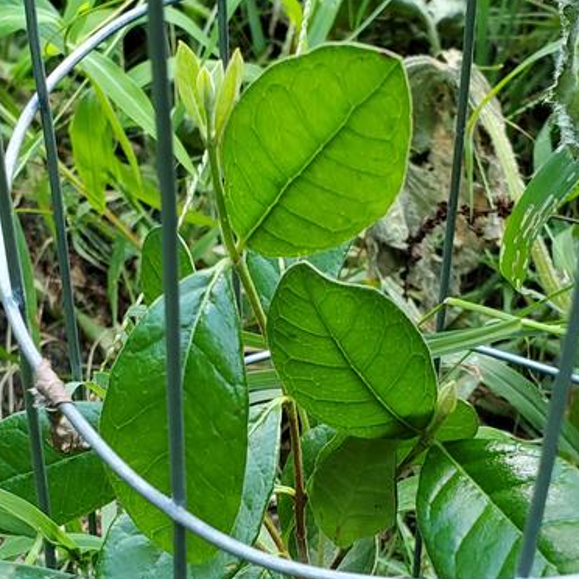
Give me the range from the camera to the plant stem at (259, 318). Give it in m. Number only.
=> 0.637
